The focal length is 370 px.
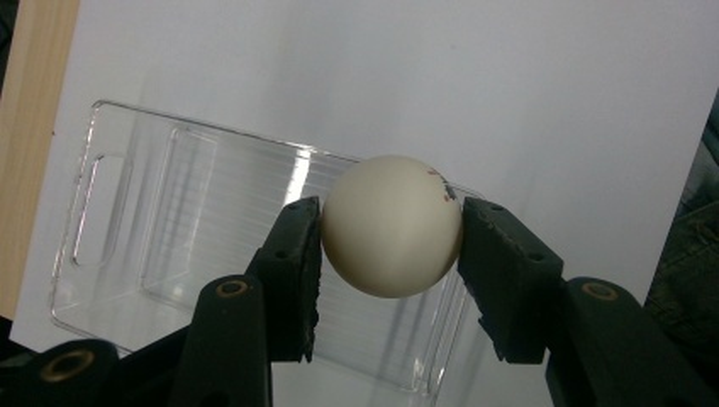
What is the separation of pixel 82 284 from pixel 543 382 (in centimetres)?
41.0

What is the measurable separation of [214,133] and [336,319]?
0.186m

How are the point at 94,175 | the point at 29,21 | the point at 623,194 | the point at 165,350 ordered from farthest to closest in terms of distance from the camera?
the point at 29,21
the point at 94,175
the point at 623,194
the point at 165,350

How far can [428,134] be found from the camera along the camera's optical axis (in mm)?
279

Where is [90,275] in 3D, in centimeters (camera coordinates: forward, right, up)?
(34.4, -25.3, -6.8)

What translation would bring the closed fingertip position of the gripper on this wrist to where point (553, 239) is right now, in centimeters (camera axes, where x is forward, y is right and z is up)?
(15.0, 13.0, -1.9)

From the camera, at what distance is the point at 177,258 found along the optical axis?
323 millimetres

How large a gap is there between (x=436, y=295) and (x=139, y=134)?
292 millimetres

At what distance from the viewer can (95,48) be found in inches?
13.16

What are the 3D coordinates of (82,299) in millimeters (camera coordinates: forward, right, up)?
(347, -263, -91)

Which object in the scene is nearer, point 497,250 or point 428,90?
point 497,250

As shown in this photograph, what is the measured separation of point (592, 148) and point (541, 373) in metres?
0.167

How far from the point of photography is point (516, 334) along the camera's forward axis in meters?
0.071

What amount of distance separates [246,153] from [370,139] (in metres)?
0.104

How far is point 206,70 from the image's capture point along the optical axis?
1.029ft

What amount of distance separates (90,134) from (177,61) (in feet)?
0.363

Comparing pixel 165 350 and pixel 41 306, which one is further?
pixel 41 306

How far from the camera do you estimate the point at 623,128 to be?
0.253 metres

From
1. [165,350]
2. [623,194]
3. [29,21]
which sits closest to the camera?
[165,350]

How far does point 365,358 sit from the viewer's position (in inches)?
11.51

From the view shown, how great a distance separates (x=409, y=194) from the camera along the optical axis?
3.27 inches

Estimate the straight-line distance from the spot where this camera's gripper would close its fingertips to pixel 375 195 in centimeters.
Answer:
3.2

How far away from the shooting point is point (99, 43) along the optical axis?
0.333m

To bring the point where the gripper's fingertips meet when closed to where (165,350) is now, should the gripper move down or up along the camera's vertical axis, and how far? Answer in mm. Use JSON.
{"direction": "down", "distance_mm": 17}

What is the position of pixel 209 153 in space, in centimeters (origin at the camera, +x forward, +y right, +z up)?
(31.3, -12.8, 4.3)

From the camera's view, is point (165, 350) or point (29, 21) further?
point (29, 21)

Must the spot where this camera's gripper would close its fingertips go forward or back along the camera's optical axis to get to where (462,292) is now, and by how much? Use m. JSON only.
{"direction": "forward", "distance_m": 0.164}
